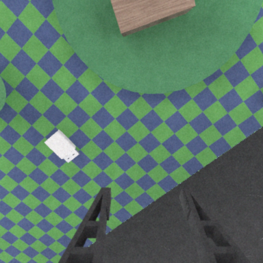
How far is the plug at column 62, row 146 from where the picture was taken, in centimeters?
31.6 centimeters
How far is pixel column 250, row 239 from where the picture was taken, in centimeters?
46.1 centimeters
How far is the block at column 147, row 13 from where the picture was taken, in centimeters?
21.7 centimeters
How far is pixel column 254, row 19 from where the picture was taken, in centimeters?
23.8 centimeters
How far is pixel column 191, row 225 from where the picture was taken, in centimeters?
9.5 centimeters
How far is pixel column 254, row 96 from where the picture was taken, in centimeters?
29.4 centimeters
